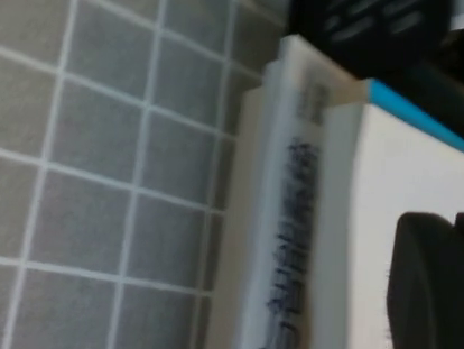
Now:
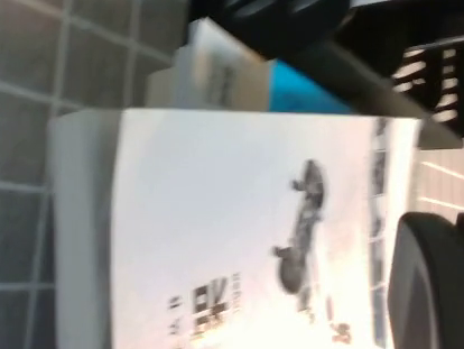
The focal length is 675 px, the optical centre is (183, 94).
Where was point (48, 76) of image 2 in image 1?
[142, 83]
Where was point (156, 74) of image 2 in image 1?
[251, 92]
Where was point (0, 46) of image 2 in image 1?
[98, 49]
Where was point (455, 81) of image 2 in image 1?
out of view
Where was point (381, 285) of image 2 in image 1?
out of view
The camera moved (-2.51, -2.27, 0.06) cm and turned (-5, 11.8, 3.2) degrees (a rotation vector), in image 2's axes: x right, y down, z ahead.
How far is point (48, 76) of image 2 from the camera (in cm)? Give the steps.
Match in image 1: (142, 83)
Lens distortion: small
Corrected for the turn = (142, 83) rotated by (5, -11.8, -3.2) degrees = (-4, 29)
Disparity in x = -4 - 48 = -52 px
Pixels from centre = -4 - 183 = -187 px
Depth = (focal length × move right - pixels from centre × move ahead) / disparity = (675 × (-2.51) - (-187) × 0.06) / (-52) = (-1694.25 - (-11.22)) / (-52) = -1683.03 / (-52) = 32.4 cm
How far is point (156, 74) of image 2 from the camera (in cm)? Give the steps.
Match in image 1: (251, 92)
Lens distortion: small
Corrected for the turn = (251, 92) rotated by (5, -11.8, -3.2) degrees = (110, 33)
Disparity in x = 110 - 156 = -46 px
Pixels from centre = 110 - 183 = -73 px
Depth = (focal length × move right - pixels from centre × move ahead) / disparity = (675 × (-2.51) - (-73) × 0.06) / (-46) = (-1694.25 - (-4.38)) / (-46) = -1689.87 / (-46) = 36.7 cm
